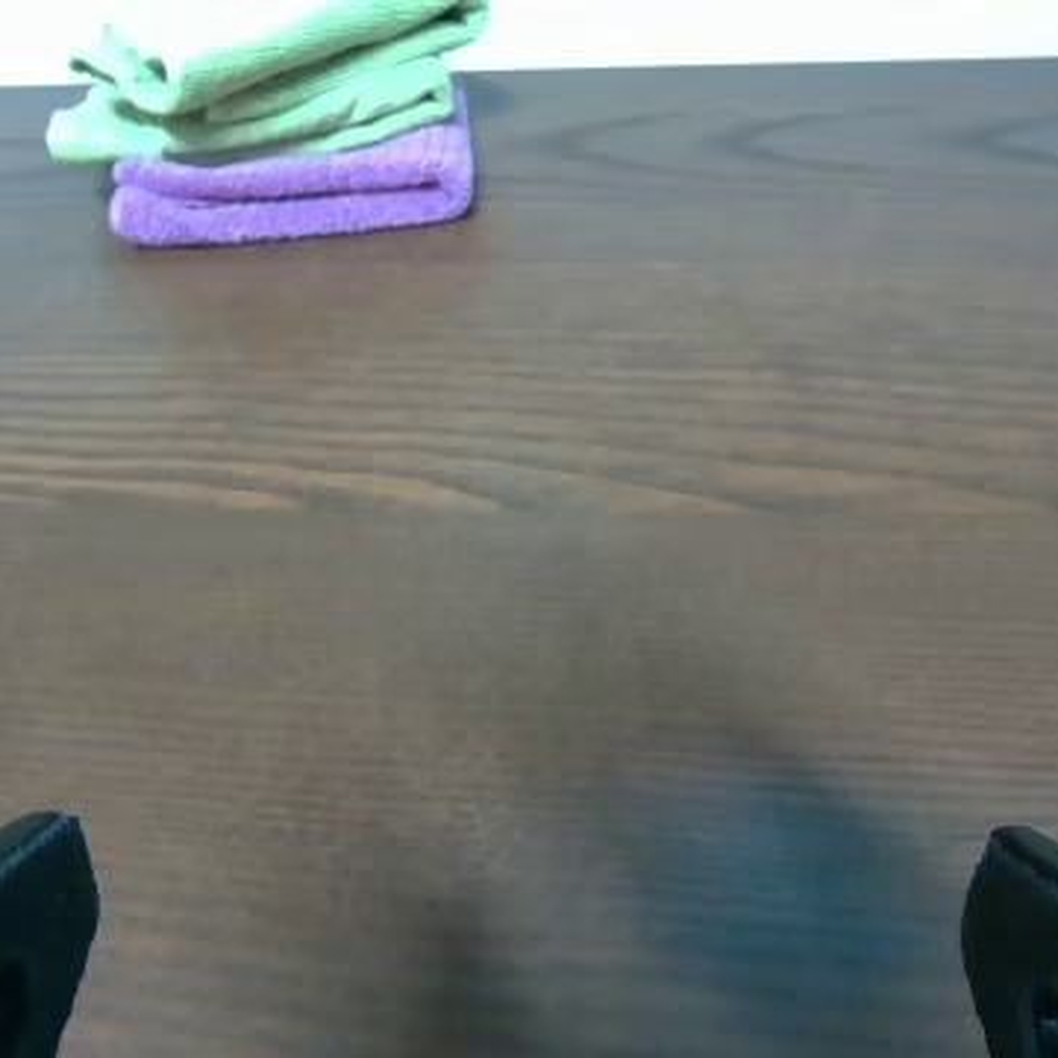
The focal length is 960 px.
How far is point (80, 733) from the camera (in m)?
0.238
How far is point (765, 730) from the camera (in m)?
0.229
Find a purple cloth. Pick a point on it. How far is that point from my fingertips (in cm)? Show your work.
Where the fingertips would meet: at (512, 869), depth ≈ 9.5 cm
Purple cloth: at (392, 186), depth ≈ 40.5 cm
Forward = object depth − fingertip depth = 40.5 − 9.5 = 31.0 cm
Right of the fingertips ≈ -5.4 cm
Down from the fingertips ≈ -18.0 cm
Total distance = √(forward² + right² + down²) = √(31.0² + (-5.4)² + (-18.0)²) = 36.3 cm
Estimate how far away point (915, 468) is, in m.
0.290
